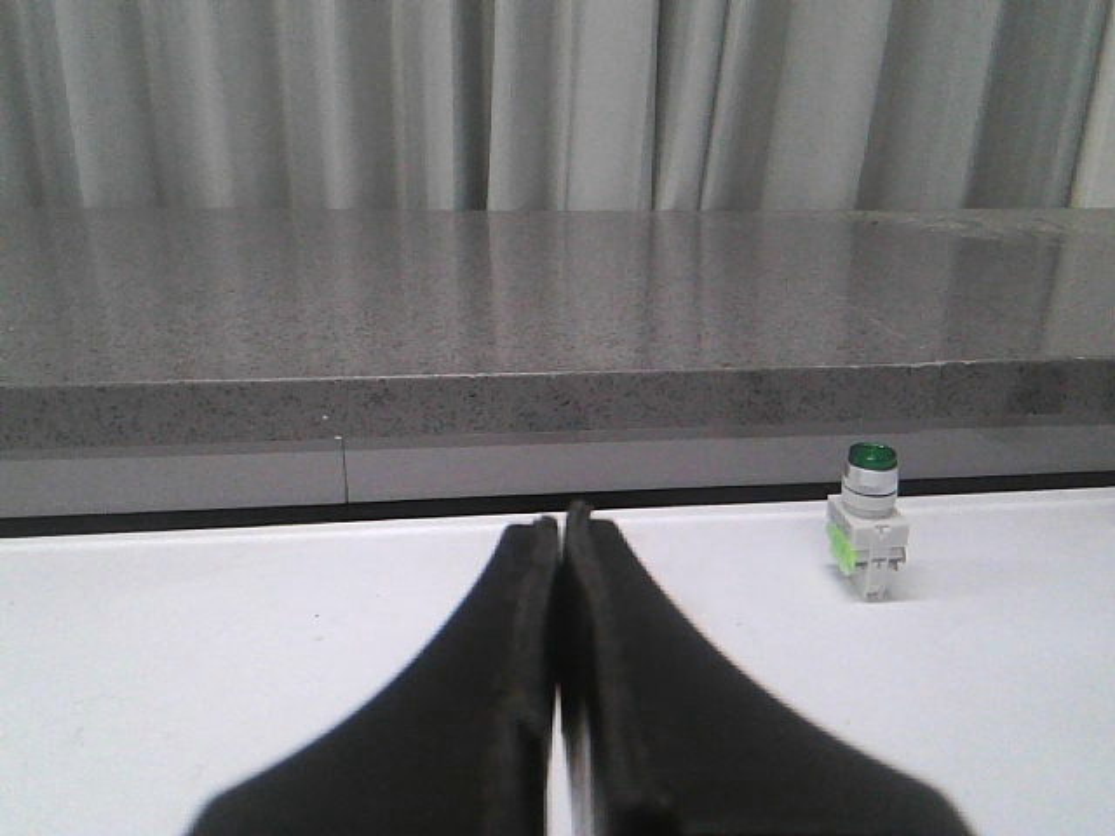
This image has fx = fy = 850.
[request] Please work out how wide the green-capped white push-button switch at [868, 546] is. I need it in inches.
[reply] 1.6 in
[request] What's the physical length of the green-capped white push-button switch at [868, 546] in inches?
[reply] 3.3 in
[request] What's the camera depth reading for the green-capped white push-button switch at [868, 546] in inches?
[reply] 17.5 in
